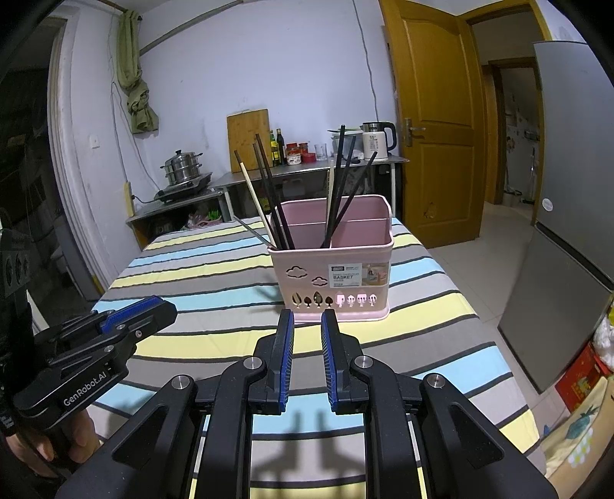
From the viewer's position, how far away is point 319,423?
0.618 feet

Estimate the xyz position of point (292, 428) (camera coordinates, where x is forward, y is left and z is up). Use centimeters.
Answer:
(18.6, 1.3, -16.7)

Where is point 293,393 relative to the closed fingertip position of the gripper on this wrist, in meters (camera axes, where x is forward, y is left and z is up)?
(0.092, 0.014, -0.108)

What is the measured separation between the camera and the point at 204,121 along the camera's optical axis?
144.4cm

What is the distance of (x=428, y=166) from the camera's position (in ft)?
4.520

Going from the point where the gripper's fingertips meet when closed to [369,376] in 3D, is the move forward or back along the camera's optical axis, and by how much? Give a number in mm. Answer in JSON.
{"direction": "back", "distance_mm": 57}

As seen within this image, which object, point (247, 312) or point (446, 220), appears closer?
point (247, 312)

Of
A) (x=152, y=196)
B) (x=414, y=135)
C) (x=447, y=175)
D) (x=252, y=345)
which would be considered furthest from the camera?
(x=152, y=196)

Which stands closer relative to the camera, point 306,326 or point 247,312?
point 306,326

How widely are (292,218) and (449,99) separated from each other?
1.647 m

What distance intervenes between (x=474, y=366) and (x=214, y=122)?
190.2 centimetres

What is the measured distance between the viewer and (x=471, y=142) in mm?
1291

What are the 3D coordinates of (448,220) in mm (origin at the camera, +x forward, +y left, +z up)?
(1603, -1130, 287)

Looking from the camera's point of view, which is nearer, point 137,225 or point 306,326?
point 306,326

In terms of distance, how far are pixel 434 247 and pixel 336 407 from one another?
1.942m

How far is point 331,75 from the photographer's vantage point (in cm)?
134.4

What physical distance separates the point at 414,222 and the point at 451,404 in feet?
5.659

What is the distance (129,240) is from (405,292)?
64.68 inches

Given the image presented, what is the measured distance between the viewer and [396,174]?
58.21 inches

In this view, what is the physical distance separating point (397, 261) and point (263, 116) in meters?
1.507

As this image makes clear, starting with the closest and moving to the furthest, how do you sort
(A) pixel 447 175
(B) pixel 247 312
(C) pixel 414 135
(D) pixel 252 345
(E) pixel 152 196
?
(D) pixel 252 345, (B) pixel 247 312, (C) pixel 414 135, (A) pixel 447 175, (E) pixel 152 196

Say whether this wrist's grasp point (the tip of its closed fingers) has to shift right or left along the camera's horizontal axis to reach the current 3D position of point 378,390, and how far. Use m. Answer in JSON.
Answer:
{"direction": "right", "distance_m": 0.022}

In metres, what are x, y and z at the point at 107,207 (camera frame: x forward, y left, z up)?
(1.047, 1.217, 0.304)

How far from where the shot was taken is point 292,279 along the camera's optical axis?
28.8cm

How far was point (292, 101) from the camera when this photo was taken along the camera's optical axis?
1.439 metres

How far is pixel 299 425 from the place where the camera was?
188mm

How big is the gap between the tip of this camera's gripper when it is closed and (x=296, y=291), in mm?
169
